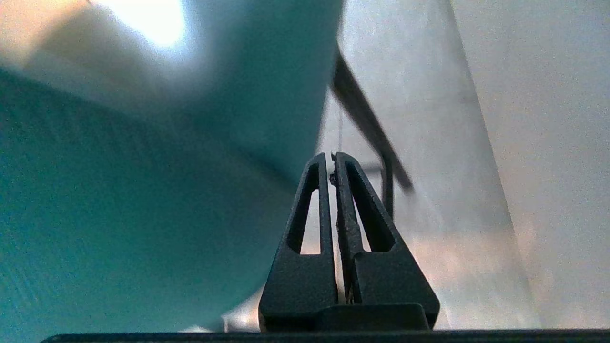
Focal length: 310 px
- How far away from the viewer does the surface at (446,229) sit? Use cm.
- 65.8 cm or so.
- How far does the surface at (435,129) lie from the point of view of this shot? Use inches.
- 31.2 in or so.
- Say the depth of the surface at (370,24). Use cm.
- It's roughly 111.4 cm from the lens.
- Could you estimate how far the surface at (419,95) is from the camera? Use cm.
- Its depth is about 87.0 cm.
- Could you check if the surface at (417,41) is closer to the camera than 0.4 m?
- no
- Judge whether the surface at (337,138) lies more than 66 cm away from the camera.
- yes
